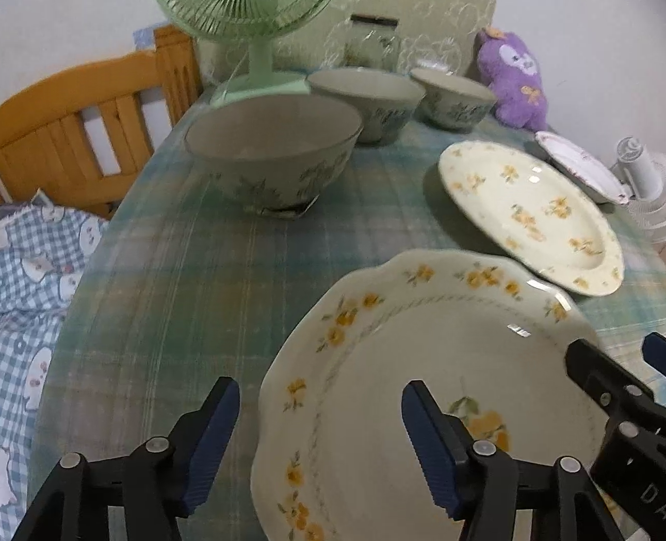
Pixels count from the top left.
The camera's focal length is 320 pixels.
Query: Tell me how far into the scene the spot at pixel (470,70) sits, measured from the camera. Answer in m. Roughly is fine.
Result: 0.52
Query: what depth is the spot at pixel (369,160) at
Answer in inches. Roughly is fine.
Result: 12
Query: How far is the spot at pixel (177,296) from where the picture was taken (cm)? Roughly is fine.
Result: 19
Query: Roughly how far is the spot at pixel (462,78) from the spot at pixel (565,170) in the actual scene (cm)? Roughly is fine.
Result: 20
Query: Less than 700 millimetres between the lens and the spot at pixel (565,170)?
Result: yes
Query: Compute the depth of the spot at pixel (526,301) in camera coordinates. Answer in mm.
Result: 173
